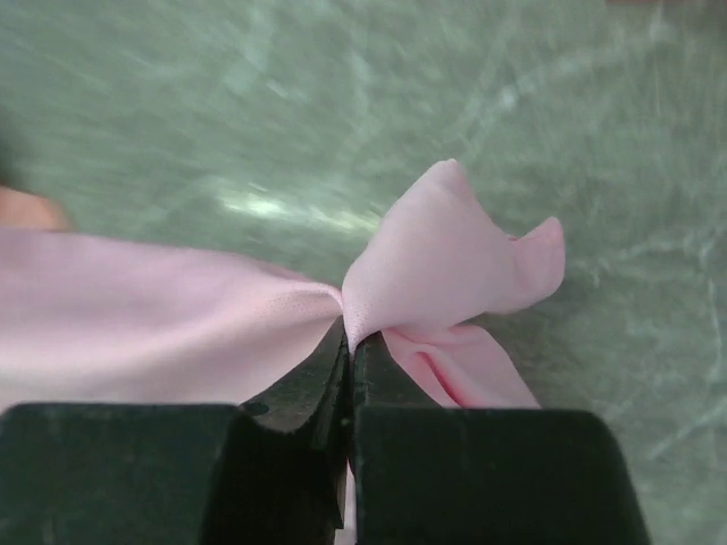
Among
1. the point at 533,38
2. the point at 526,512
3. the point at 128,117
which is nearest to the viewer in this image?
the point at 526,512

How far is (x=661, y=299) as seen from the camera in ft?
1.256

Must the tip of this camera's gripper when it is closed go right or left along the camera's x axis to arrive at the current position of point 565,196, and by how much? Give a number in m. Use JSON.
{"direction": "right", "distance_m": 0.180}

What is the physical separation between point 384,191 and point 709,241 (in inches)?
11.34

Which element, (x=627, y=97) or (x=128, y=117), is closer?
(x=627, y=97)

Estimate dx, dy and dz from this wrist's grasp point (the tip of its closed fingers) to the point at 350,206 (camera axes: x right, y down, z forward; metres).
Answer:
(-0.017, -0.082, 0.293)

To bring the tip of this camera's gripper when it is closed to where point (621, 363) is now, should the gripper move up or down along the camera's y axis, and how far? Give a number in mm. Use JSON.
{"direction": "down", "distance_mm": 63}

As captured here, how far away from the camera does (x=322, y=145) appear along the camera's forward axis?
451mm

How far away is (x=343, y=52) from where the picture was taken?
1.480 feet

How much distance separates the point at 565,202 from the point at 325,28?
0.973 feet

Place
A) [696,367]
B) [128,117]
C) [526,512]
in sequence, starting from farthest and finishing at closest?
[128,117]
[696,367]
[526,512]

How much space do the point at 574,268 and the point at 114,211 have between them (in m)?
0.487

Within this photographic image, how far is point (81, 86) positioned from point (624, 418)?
670mm

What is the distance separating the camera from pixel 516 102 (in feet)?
1.361

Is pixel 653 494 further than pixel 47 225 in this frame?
No

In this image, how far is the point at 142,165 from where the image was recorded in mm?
493

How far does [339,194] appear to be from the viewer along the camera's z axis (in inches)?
17.54

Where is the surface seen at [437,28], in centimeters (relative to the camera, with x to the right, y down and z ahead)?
(6.4, -23.6, 43.3)

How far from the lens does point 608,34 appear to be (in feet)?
1.316

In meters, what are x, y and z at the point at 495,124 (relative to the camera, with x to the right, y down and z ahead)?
(0.116, -0.138, 0.418)

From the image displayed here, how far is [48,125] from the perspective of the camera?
522mm

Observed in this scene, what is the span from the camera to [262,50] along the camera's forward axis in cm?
47.0

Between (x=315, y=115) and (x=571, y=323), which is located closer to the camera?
(x=571, y=323)

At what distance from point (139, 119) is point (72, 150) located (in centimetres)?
9.4

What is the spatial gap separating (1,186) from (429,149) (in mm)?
494

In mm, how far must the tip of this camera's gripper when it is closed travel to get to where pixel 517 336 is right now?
293

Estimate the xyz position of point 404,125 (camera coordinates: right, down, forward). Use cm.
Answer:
(3.2, -14.2, 43.5)
